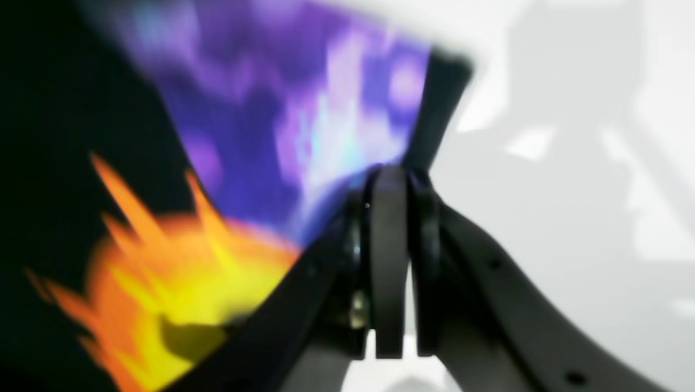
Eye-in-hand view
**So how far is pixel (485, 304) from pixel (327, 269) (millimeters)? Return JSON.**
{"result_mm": 31}

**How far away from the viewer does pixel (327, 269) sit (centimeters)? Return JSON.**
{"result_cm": 8.4}

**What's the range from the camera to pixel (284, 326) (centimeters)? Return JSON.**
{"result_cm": 7.1}

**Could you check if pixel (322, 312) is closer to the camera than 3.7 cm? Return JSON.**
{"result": false}

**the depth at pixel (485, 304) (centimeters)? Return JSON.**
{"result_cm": 6.9}

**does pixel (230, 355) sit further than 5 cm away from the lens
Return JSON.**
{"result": true}

